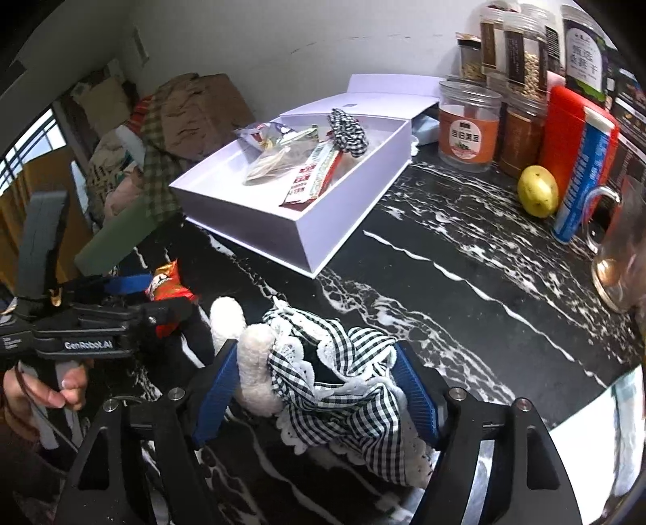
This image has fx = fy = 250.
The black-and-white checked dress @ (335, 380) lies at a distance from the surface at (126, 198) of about 1123 millimetres.
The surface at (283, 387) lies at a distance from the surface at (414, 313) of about 104 millimetres.
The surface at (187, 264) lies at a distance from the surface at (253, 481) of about 216 millimetres.
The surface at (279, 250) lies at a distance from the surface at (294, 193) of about 88 millimetres.
